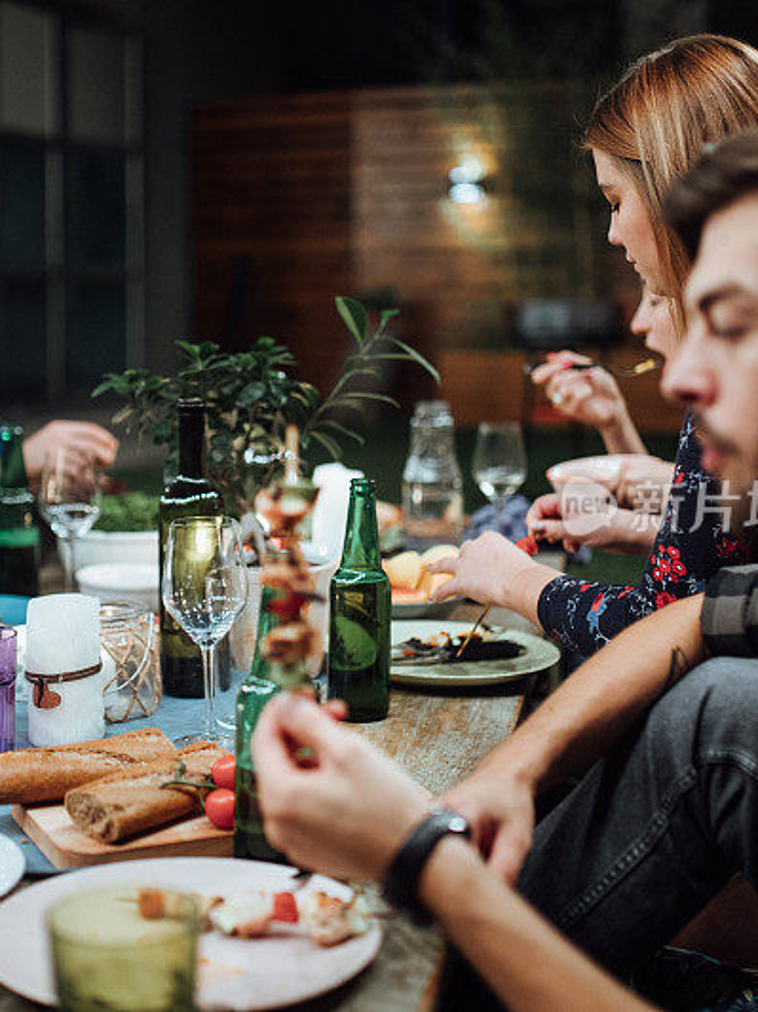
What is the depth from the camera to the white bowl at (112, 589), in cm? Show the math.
Edge pixels: (77, 582), (159, 586)
Actual size parallel to the image plane: about 13.3 cm
Size in pixels = sqrt((159 - 77)^2 + (586 - 582)^2) = 82 px
Focal length: about 1270 px
Depth = focal length * actual size / size in pixels = 1270 * 13.3 / 82 = 206.0 cm
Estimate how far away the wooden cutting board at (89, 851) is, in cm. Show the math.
Edge pixels: (25, 834), (231, 834)
Actual size parallel to the image plane: about 19.7 cm
Size in pixels = 231 - 25 = 206 px
Depth = focal length * actual size / size in pixels = 1270 * 19.7 / 206 = 121.5 cm
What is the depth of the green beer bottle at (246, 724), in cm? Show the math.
Edge pixels: (263, 589), (270, 861)
Actual size parallel to the image plane: about 25.4 cm
Size in pixels = sqrt((270 - 263)^2 + (861 - 589)^2) = 272 px
Depth = focal length * actual size / size in pixels = 1270 * 25.4 / 272 = 118.6 cm
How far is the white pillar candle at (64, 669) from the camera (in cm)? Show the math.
Edge pixels: (60, 594), (67, 744)
Actual size parallel to the image plane: about 17.7 cm
Size in pixels = sqrt((67 - 60)^2 + (744 - 594)^2) = 150 px
Depth = focal length * actual size / size in pixels = 1270 * 17.7 / 150 = 149.9 cm
